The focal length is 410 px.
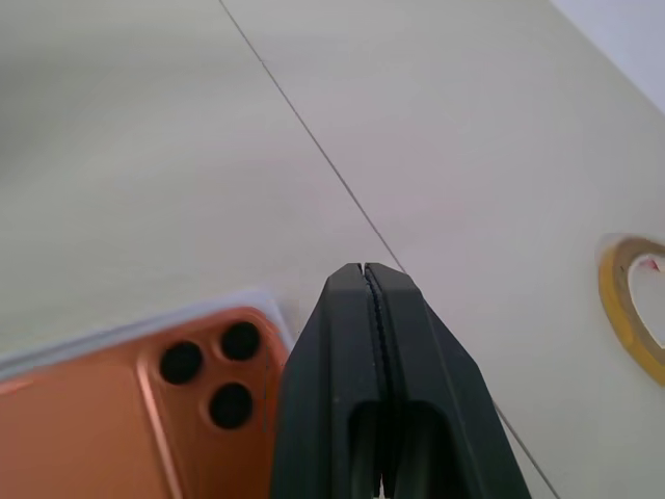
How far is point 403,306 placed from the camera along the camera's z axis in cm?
7.3

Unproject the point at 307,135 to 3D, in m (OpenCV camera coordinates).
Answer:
(-0.012, -0.069, 0.248)

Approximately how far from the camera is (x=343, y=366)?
6.1 cm

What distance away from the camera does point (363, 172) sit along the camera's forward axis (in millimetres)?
247

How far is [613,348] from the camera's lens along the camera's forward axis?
0.783 feet

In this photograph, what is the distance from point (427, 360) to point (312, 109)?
227 millimetres

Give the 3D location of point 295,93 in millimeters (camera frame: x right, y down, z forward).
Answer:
(-20, -102, 266)

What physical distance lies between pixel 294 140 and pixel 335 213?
0.05m

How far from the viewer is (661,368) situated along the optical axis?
0.23 meters

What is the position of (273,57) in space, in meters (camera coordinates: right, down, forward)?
(-0.036, -0.131, 0.279)

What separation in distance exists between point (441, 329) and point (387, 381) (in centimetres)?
1.5

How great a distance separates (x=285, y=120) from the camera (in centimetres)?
24.9

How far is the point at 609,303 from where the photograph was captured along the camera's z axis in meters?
0.25

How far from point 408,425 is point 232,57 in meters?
0.27

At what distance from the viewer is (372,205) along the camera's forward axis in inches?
9.25

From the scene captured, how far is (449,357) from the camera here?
2.59 inches
